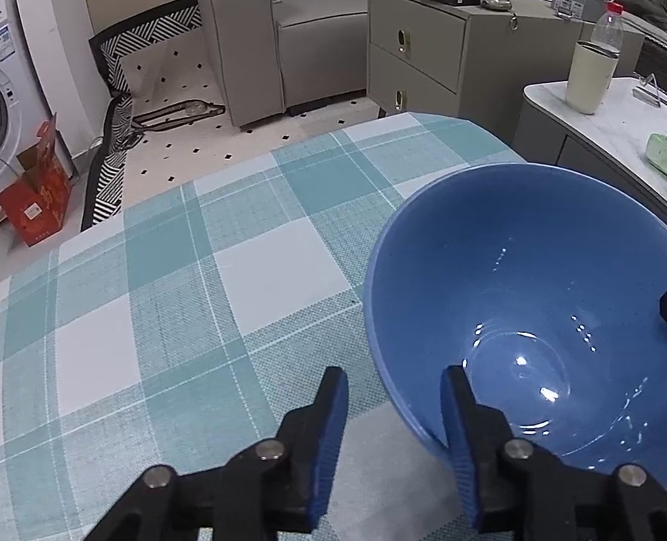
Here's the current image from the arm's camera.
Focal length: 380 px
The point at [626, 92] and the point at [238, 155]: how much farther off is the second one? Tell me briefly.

Estimated 19.6 inches.

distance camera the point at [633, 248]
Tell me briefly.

Maybe 6.0 inches.

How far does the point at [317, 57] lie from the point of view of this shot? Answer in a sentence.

I'd estimate 42.9 inches.

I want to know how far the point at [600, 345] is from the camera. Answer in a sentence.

I'd say 6.5 inches.

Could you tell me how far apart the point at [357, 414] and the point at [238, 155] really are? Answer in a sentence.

It comes to 43.0 inches.

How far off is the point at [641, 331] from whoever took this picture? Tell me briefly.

Close to 5.8 inches.

